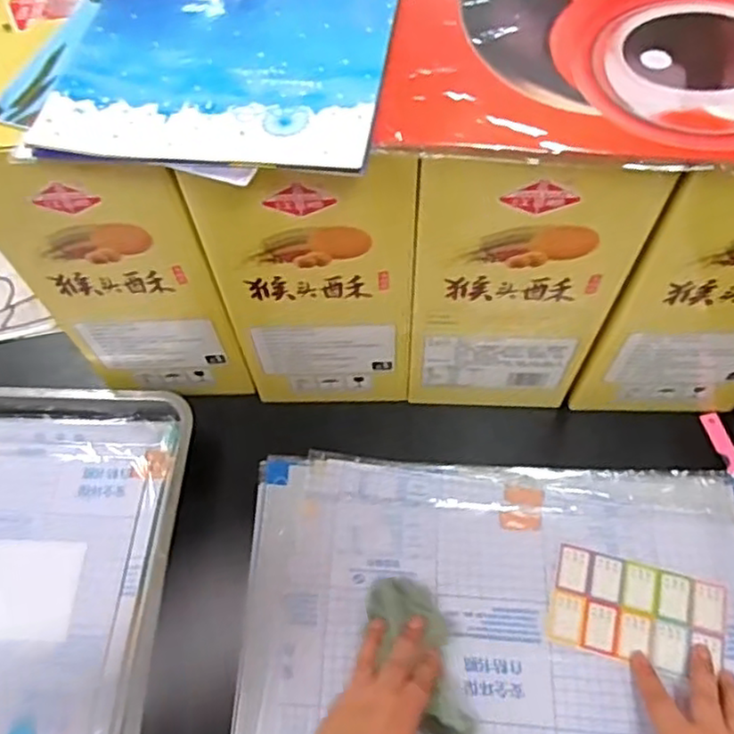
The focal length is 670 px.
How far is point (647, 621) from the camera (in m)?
0.590
